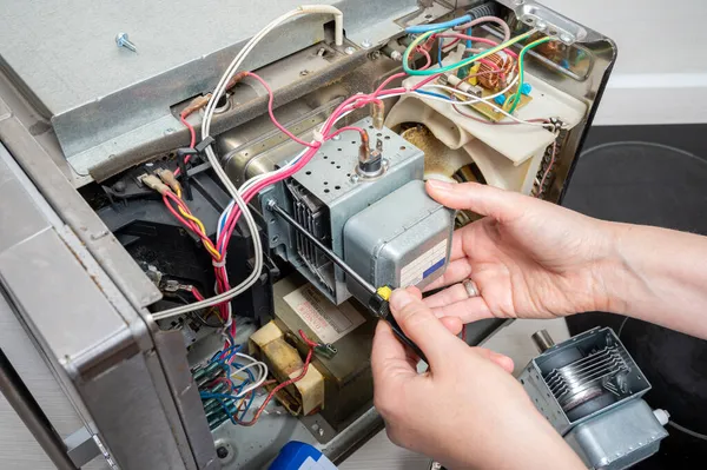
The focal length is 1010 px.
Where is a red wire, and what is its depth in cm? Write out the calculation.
Pixel: (278, 389)
Endpoints: (244, 425), (312, 349)
Apparent size = √((312 − 244)² + (425 − 349)²) = 102 px
True size ≈ 8.7 cm
Distance = focal length × true size ÷ apparent size = 1010 × 8.7 ÷ 102 = 86.1 cm
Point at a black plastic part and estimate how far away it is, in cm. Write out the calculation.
Pixel: (184, 245)
Endpoints: (104, 186), (271, 295)
Apparent size = √((271 − 104)² + (295 − 186)²) = 199 px
True size ≈ 14.9 cm
Distance = focal length × true size ÷ apparent size = 1010 × 14.9 ÷ 199 = 75.6 cm
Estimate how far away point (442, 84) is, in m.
0.867
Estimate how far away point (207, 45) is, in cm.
78.6
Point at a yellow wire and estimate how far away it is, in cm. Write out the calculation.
Pixel: (199, 225)
Endpoints: (174, 191), (219, 259)
Apparent size = √((219 − 174)² + (259 − 191)²) = 82 px
True size ≈ 5.9 cm
Distance = focal length × true size ÷ apparent size = 1010 × 5.9 ÷ 82 = 72.7 cm
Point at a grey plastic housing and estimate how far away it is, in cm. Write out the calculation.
Pixel: (398, 239)
Endpoints: (347, 279), (448, 209)
Apparent size = √((448 − 347)² + (279 − 209)²) = 123 px
True size ≈ 8.8 cm
Distance = focal length × true size ÷ apparent size = 1010 × 8.8 ÷ 123 = 72.3 cm
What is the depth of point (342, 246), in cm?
74.3
